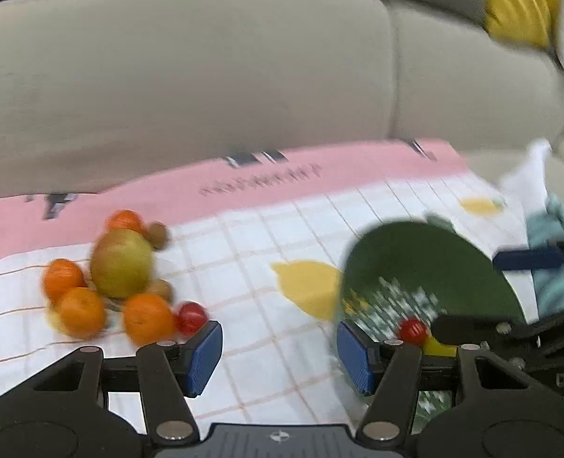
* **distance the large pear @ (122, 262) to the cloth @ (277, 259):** 161 mm
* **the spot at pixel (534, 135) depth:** 788 mm
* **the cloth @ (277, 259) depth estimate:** 371 mm
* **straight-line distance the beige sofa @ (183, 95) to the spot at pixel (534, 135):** 924 mm
